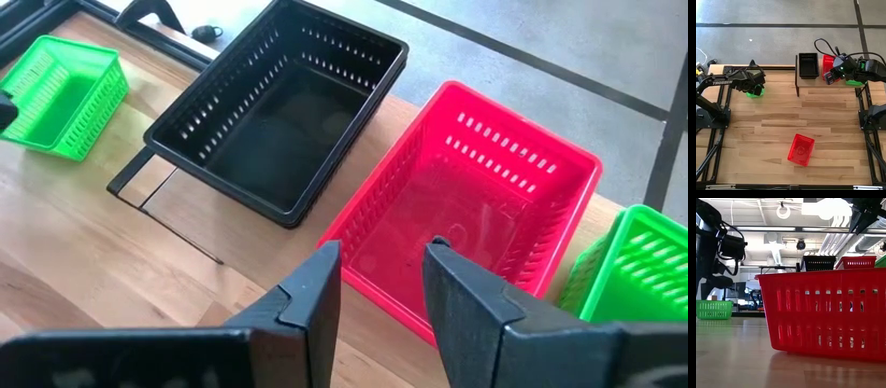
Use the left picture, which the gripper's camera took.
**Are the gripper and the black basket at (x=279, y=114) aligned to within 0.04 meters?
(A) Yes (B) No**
(B) No

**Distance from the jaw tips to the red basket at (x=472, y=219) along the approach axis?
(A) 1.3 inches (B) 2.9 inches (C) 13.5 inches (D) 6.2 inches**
(D) 6.2 inches

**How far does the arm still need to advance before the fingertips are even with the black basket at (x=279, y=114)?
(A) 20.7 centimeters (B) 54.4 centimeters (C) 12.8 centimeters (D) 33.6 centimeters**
(A) 20.7 centimeters

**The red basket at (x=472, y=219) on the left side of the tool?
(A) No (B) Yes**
(A) No

